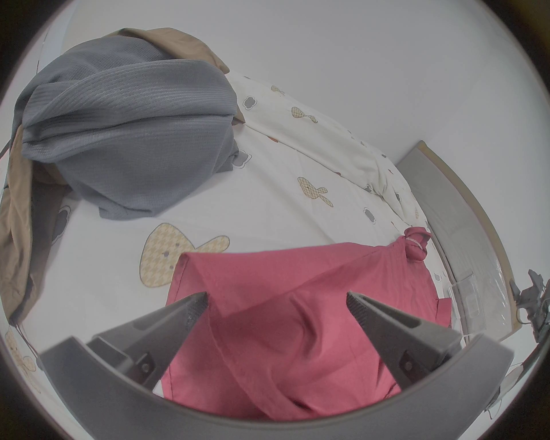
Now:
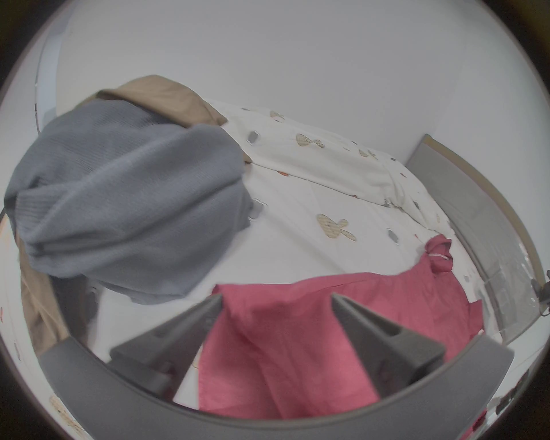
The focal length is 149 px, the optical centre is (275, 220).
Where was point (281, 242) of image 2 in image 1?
[259, 188]
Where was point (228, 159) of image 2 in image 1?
[223, 96]
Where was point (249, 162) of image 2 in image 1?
[242, 122]
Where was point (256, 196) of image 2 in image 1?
[242, 148]
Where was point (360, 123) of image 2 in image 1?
[358, 115]
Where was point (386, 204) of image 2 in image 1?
[368, 188]
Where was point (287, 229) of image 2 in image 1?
[267, 180]
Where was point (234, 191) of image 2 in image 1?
[223, 121]
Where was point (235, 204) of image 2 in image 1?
[222, 134]
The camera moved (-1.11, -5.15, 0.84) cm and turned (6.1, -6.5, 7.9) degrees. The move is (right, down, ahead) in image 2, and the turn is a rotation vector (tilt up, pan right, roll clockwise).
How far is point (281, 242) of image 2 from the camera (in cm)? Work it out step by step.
In image 1: (259, 188)
Lens distortion: small
With the camera's turn undone = (259, 188) rotated by (-6.1, 6.5, -7.9) degrees = (273, 206)
Shift in y = 206 - 242 = -36 px
Pixels from centre = 206 - 220 = -14 px
Depth = (focal length × move down - pixels from centre × move ahead) / shift = (149 × (-5.15) - (-14) × 0.84) / (-36) = (-767.35 - (-11.76)) / (-36) = -755.59 / (-36) = 21.0 cm
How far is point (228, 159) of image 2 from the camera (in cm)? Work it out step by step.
In image 1: (223, 96)
Lens distortion: too large to triangulate
Depth ≈ 13.8 cm
